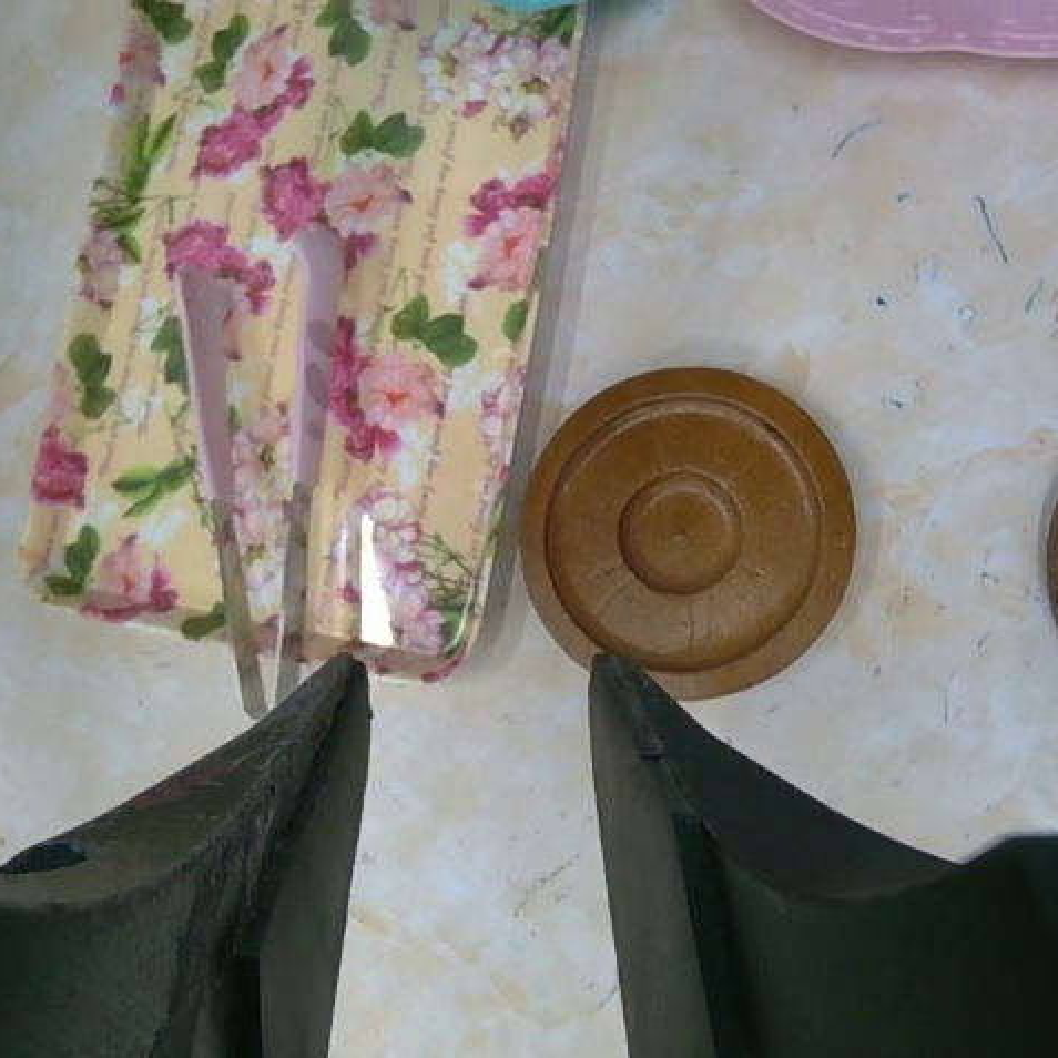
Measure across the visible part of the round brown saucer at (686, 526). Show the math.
Actual size ≈ 10.8 cm
Edges: (532, 474), (846, 584)
Size in pixels = √((846 - 532)² + (584 - 474)²) = 333 px
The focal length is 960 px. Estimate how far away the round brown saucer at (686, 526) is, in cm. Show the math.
Depth = focal length · actual size / size in pixels = 960 · 10.8 / 333 = 31.1 cm
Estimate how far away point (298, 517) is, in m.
0.353
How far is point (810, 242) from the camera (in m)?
0.319
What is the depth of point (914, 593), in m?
0.295
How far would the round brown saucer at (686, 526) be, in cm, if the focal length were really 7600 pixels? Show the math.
Depth = focal length · actual size / size in pixels = 7600 · 10.8 / 333 = 246.5 cm
